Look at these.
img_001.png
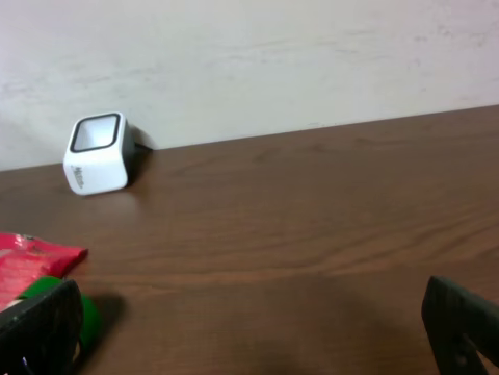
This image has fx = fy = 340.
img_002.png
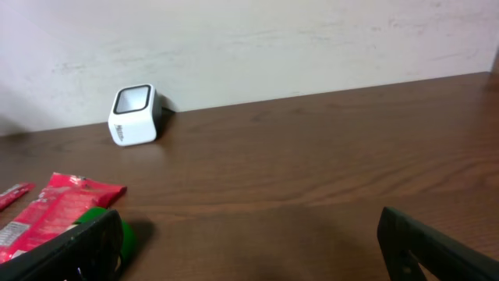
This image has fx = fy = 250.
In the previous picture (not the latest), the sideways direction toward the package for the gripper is left.
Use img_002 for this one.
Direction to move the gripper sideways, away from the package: right.
